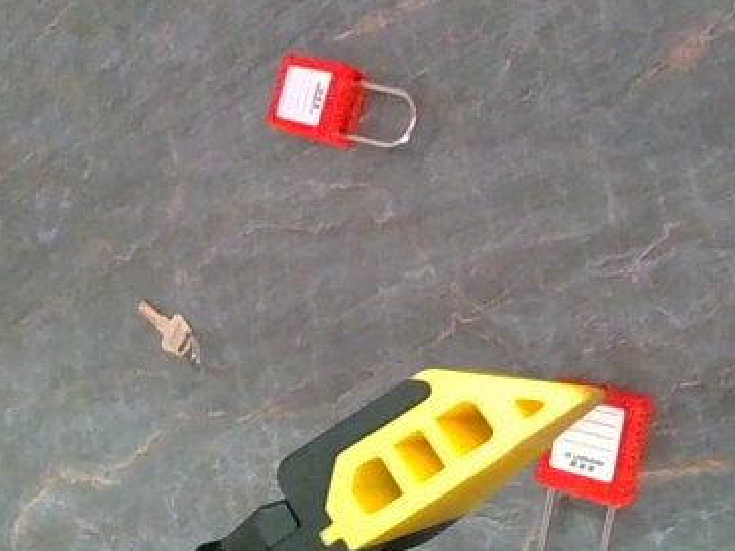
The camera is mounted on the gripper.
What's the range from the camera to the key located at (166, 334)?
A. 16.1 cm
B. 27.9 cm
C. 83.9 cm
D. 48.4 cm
D. 48.4 cm
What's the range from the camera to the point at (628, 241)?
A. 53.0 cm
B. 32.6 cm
B. 32.6 cm
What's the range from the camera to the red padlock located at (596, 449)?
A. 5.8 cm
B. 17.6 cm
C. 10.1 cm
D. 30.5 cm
D. 30.5 cm
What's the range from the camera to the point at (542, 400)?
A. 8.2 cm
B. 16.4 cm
B. 16.4 cm
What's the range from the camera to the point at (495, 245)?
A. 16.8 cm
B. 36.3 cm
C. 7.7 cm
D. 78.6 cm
B. 36.3 cm
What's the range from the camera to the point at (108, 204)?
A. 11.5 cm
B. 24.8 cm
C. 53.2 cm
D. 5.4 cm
C. 53.2 cm
